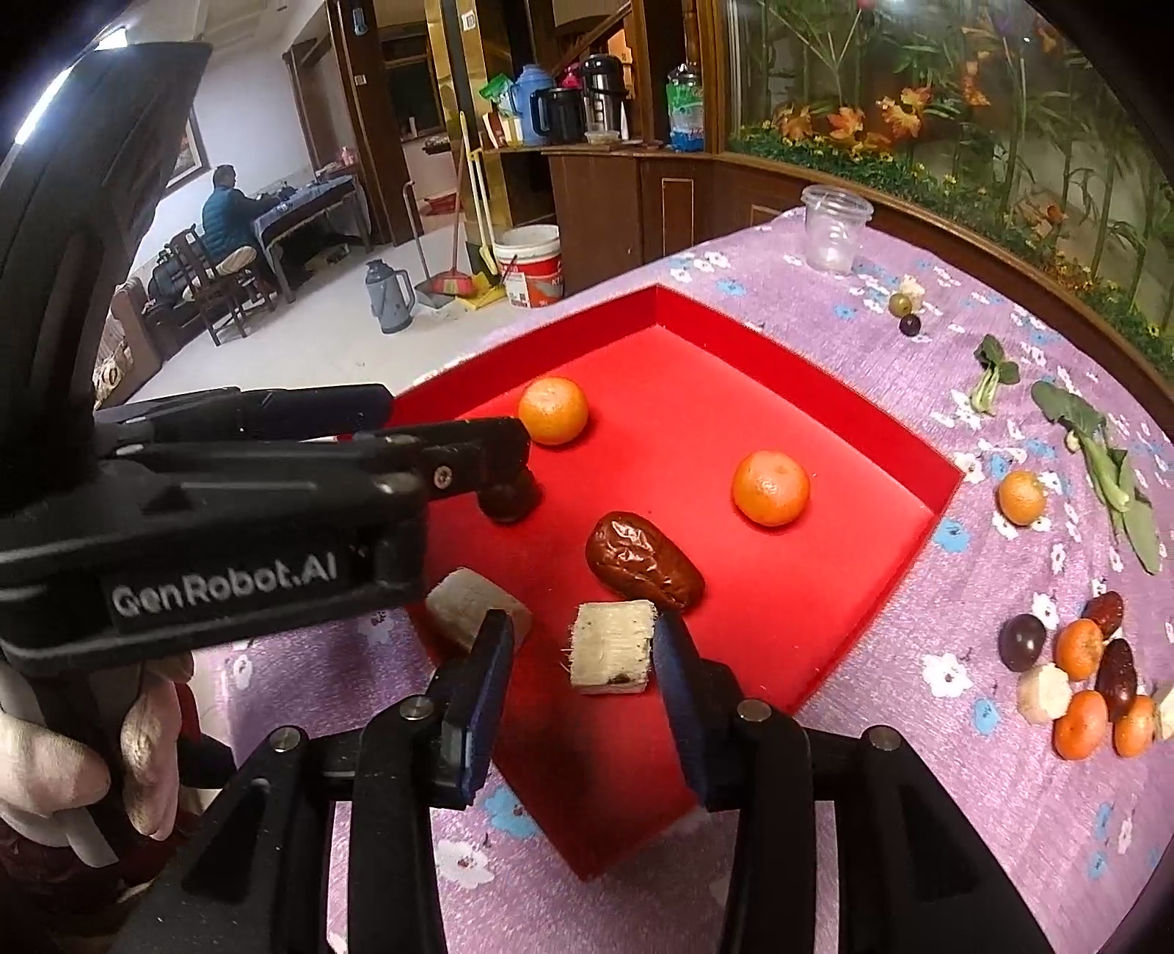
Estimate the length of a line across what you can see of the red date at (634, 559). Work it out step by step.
Actual span ≈ 4.8 cm
Endpoints: (595, 524), (690, 610)
Span in pixels = √((690 − 595)² + (610 − 524)²) = 128 px
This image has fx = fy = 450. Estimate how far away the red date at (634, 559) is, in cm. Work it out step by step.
Depth = focal length × actual span / span in pixels = 450 × 4.8 / 128 = 16.9 cm
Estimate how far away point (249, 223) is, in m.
2.058
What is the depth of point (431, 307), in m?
2.011
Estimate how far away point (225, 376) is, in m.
2.065
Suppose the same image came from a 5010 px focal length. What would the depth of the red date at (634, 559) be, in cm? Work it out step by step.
Depth = focal length × actual span / span in pixels = 5010 × 4.8 / 128 = 187.9 cm
